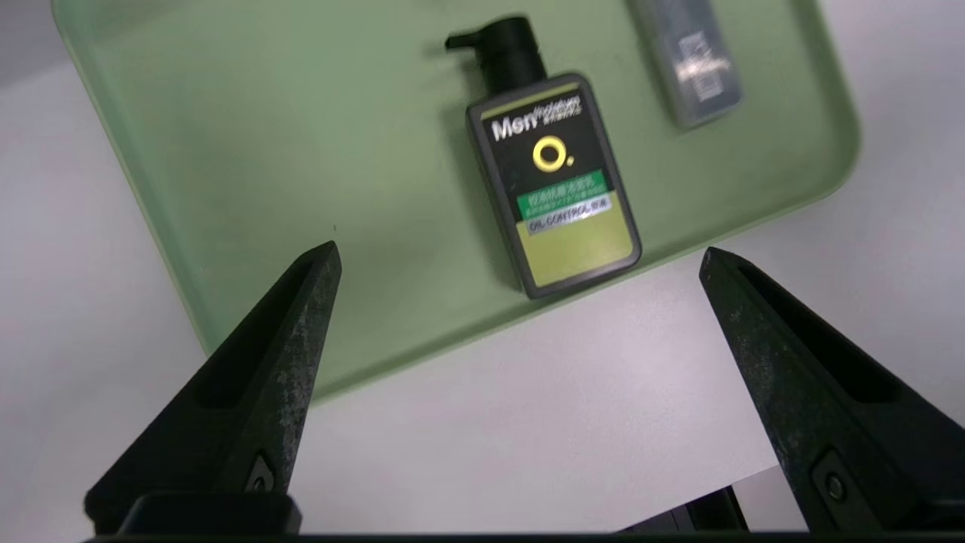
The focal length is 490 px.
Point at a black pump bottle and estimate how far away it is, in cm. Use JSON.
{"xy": [554, 178], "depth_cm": 23.6}
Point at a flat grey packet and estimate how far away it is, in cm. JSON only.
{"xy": [690, 67], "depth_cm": 25.6}
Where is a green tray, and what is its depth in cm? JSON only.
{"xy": [225, 150], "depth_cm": 26.6}
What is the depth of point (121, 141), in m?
0.263
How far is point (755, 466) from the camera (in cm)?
28.9
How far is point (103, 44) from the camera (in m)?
0.260
